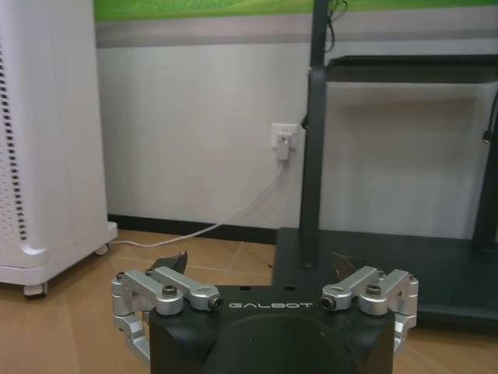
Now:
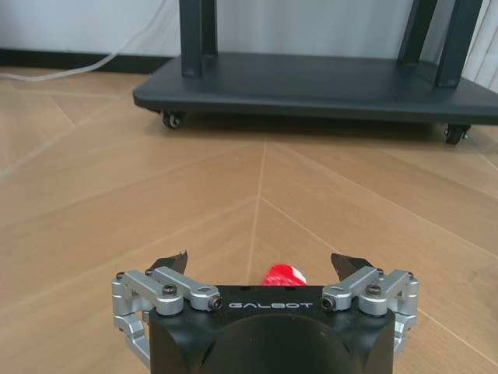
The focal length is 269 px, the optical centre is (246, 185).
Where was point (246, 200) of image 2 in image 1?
out of view
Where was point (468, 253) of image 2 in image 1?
out of view
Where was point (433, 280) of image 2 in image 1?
out of view
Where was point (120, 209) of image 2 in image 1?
out of view
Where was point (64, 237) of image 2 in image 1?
out of view
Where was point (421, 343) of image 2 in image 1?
out of view
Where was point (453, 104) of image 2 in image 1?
out of view
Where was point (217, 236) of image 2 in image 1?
out of view
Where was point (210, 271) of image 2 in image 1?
out of view
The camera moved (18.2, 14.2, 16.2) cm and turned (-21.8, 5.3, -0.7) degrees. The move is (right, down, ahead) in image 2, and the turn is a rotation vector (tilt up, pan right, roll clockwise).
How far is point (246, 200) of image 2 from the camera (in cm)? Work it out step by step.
In image 1: out of view, so can't triangulate
Depth ≈ 31.9 cm
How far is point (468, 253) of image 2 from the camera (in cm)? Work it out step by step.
In image 1: out of view, so can't triangulate
Depth ≈ 27.6 cm
